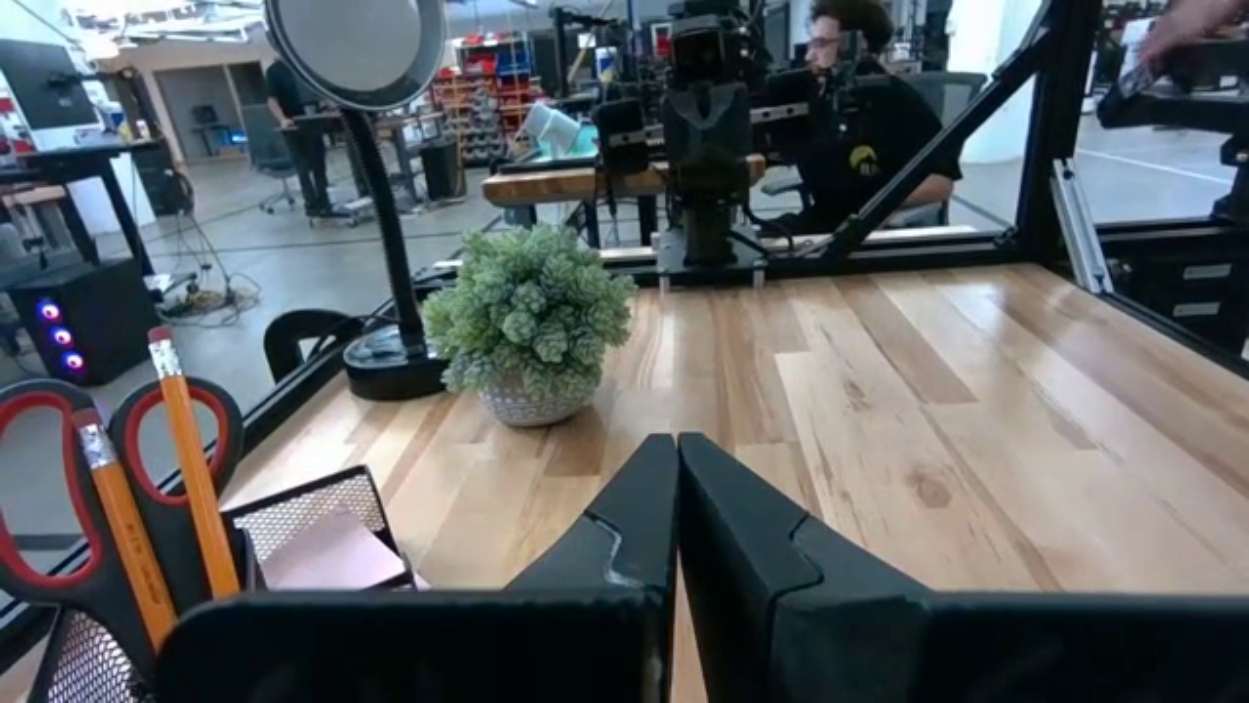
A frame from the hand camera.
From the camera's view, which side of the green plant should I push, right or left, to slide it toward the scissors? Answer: right
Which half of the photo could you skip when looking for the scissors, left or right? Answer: right
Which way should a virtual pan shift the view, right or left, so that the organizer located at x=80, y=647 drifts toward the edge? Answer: right
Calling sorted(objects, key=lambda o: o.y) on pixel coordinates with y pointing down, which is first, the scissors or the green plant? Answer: the green plant
